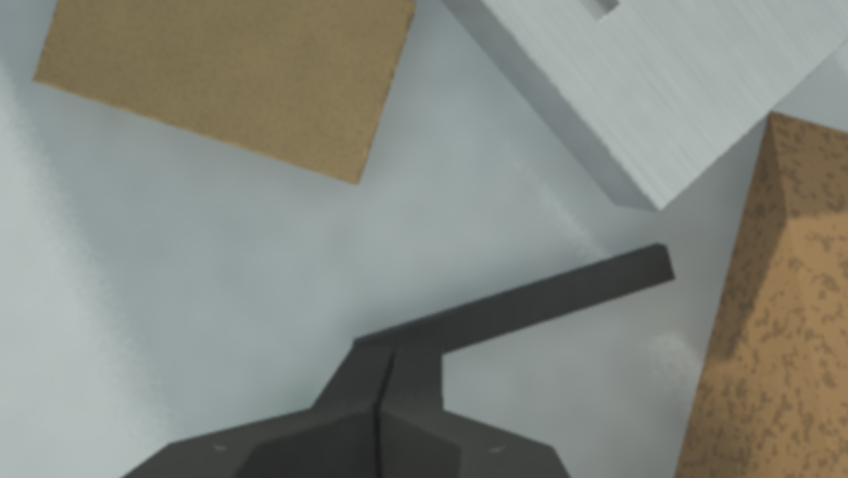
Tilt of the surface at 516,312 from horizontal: 0°
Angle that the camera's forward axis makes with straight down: 6°
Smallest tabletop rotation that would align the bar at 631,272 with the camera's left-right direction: 17°
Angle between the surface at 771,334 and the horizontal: 90°
